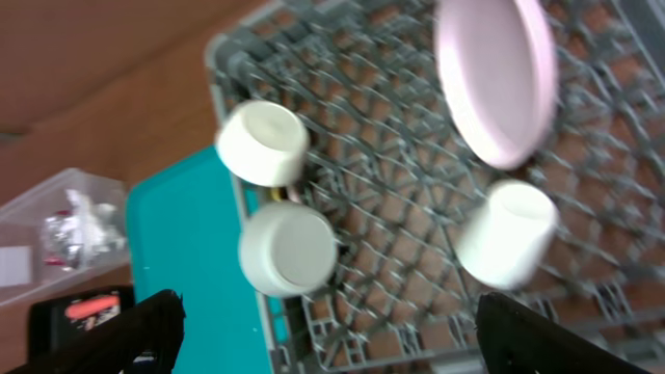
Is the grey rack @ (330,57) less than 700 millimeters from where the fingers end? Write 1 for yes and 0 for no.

1

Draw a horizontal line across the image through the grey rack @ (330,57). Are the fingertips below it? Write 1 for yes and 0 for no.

1

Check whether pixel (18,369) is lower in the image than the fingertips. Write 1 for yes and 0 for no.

1

